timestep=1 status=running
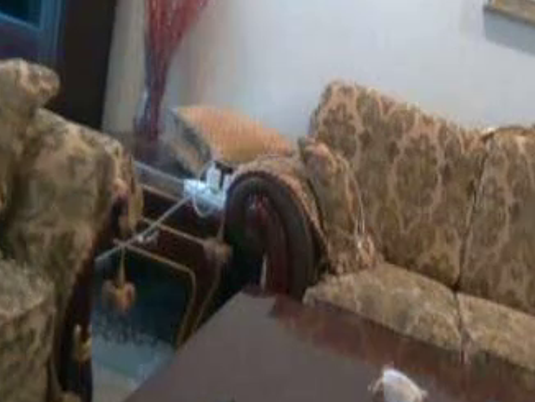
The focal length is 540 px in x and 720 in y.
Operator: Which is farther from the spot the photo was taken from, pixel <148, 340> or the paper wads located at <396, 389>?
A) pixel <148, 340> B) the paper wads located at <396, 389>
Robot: A
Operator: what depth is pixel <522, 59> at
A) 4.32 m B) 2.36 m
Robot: B
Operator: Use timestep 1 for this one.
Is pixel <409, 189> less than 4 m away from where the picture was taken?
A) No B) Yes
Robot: B
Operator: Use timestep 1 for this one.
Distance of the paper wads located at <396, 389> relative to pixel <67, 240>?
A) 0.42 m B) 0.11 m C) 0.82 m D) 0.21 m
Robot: C
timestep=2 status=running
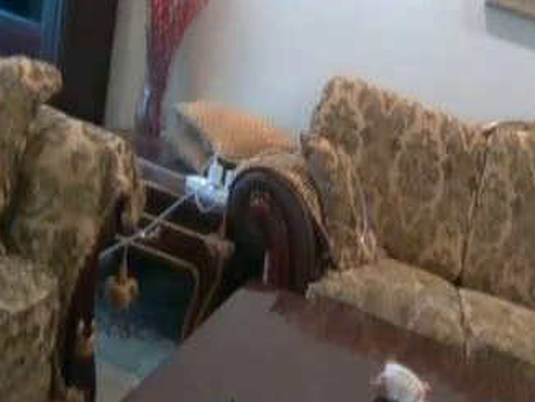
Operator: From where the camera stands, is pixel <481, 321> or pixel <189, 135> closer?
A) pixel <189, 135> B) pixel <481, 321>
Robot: B
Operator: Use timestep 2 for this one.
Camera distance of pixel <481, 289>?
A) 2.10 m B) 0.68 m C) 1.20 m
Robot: A
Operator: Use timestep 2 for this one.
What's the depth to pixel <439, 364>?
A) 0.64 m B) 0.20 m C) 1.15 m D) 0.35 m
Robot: C
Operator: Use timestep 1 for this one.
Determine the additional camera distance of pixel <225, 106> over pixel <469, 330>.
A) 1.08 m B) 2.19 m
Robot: A
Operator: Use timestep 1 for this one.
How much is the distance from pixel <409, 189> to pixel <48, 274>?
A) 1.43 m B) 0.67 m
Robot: A
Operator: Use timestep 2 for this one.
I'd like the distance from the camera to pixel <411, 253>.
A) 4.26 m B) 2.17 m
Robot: B
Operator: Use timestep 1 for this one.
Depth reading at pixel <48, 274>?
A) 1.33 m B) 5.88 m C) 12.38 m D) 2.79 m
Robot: A
